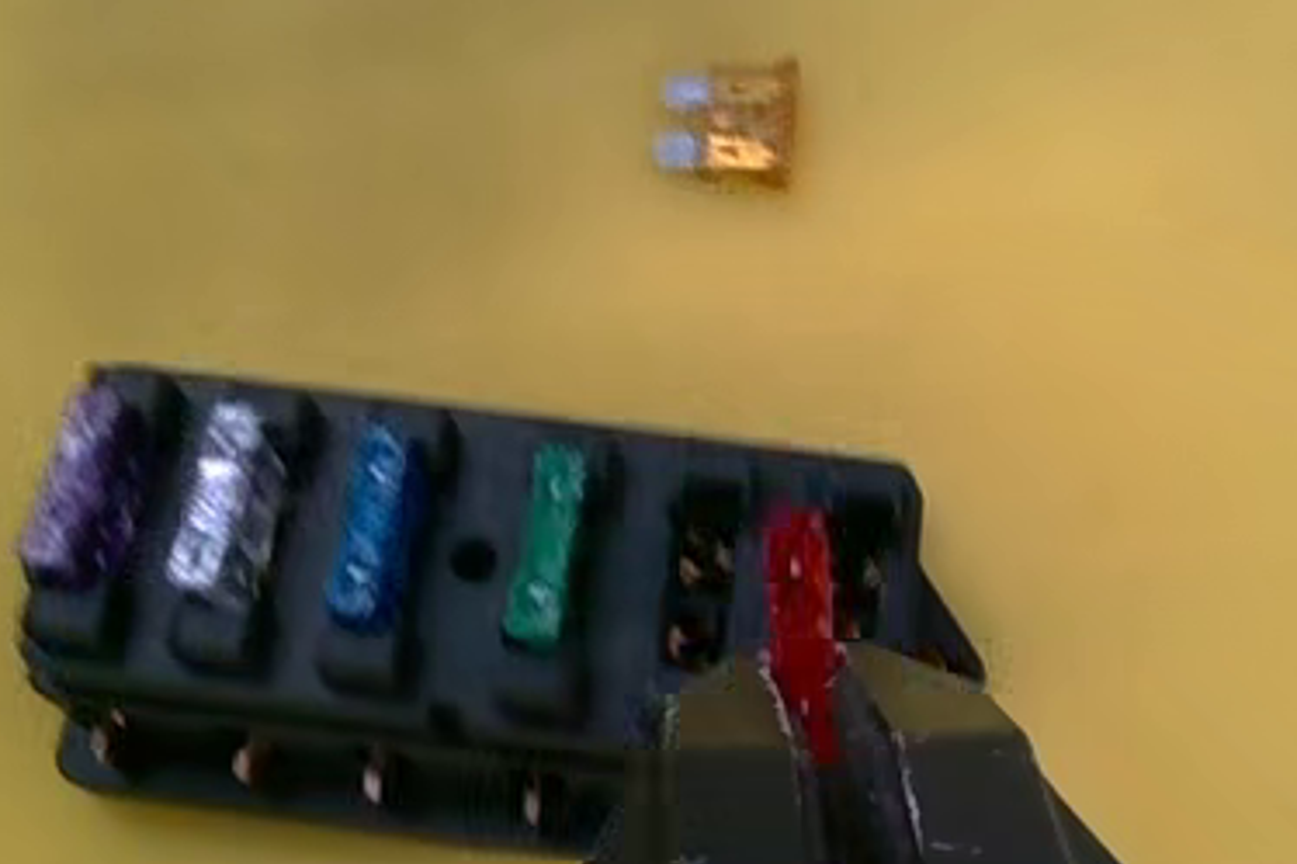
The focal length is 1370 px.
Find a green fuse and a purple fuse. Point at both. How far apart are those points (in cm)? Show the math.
Green fuse: at (535, 608), depth ≈ 13.3 cm
Purple fuse: at (81, 522), depth ≈ 13.5 cm
Gap across the image ≈ 4.7 cm
Depth gap = 13.5 − 13.3 = 0.2 cm
Total distance = √(gap across the image² + depth gap²) = √(4.7² + 0.2²) = 4.7 cm
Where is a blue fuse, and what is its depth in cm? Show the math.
Location: (383, 511)
Edge pixels: (359, 629), (399, 439)
Apparent size = √((399 − 359)² + (629 − 439)²) = 194 px
Physical size ≈ 2.0 cm
Depth = focal length × physical size / apparent size = 1370 × 2.0 / 194 = 14.1 cm
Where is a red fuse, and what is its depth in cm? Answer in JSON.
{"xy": [799, 556], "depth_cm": 11.7}
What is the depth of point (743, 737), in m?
0.08
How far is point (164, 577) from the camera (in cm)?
13.8
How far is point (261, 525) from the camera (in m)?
0.14
